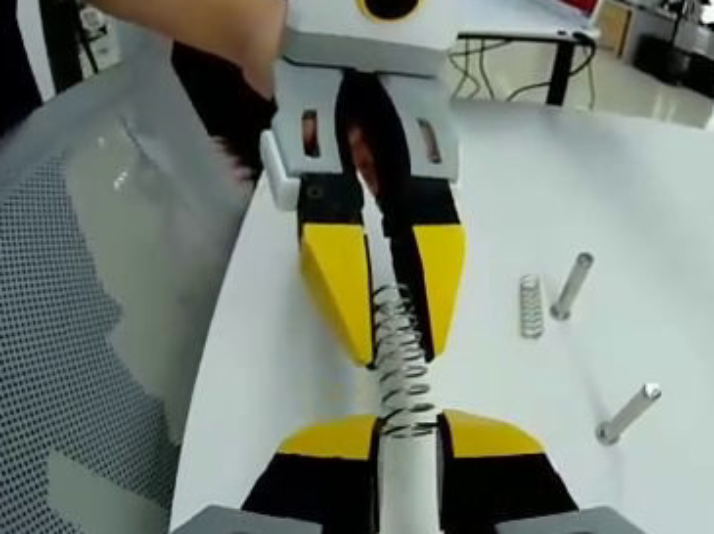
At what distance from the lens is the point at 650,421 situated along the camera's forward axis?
0.688 feet

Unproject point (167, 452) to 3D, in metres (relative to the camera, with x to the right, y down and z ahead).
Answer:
(-0.125, 0.121, 0.230)

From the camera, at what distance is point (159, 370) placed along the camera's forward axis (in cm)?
25.0

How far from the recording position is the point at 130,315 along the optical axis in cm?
24.3

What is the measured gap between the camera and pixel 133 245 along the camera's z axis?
26.0cm

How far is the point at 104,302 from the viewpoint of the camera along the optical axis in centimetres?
22.8

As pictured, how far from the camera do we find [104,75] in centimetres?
23.7

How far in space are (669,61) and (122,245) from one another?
207.83 inches

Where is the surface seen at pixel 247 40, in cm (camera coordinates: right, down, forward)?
(-7.0, -13.6, 22.0)

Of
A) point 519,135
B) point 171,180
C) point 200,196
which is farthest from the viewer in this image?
point 519,135

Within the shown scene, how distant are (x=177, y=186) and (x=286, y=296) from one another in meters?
0.126

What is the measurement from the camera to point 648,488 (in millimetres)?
177

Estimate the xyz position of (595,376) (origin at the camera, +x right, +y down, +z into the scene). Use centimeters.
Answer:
(15.9, 7.8, 24.2)

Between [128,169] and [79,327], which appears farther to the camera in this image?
[128,169]

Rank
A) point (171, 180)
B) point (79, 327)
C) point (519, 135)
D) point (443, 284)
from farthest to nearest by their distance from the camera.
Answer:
point (519, 135), point (171, 180), point (79, 327), point (443, 284)

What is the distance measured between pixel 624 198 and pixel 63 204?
52.8 cm

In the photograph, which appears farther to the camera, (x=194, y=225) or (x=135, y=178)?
(x=194, y=225)

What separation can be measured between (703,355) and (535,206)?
221 millimetres

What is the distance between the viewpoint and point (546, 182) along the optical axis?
418mm

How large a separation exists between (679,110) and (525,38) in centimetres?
391.4

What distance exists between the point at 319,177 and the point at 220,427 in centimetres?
16.4

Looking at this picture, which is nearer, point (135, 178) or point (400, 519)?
point (400, 519)

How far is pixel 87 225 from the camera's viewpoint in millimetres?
226
